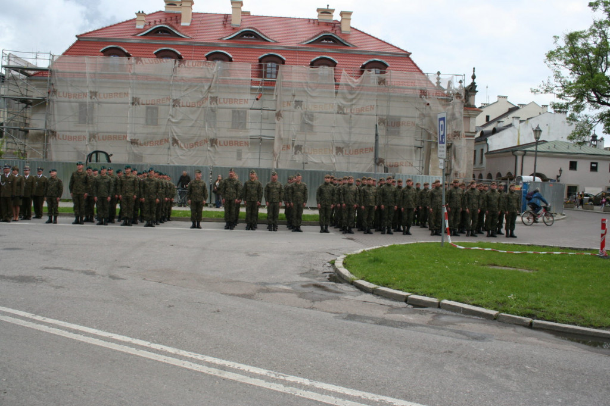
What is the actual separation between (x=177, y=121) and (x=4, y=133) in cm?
1139

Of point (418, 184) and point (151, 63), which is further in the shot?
point (151, 63)

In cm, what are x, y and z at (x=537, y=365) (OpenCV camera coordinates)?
(237, 166, 506)

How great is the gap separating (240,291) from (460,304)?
3.32 metres

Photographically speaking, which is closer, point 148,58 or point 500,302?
point 500,302

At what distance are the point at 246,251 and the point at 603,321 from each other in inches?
298

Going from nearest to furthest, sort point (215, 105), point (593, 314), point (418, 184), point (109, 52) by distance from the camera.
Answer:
point (593, 314)
point (418, 184)
point (215, 105)
point (109, 52)

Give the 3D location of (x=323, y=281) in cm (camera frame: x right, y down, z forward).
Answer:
(33, 143, 901)

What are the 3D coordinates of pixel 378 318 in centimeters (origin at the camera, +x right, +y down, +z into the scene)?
(98, 154, 660)

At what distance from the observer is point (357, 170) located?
2828 centimetres

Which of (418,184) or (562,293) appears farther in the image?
(418,184)

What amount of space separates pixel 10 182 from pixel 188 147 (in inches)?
455

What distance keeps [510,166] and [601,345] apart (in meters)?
56.5

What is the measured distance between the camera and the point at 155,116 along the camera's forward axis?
28.7 meters

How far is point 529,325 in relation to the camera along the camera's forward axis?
6598 mm

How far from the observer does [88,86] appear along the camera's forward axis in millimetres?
27688

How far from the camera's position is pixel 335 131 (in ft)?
92.2

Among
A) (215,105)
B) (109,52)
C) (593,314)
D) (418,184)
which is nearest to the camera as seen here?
(593,314)

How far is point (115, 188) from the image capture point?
17281mm

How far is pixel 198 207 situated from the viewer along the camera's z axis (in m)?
17.2

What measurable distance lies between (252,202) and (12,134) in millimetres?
20728

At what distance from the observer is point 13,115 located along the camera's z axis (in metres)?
32.6

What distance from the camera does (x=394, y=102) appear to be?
2914cm
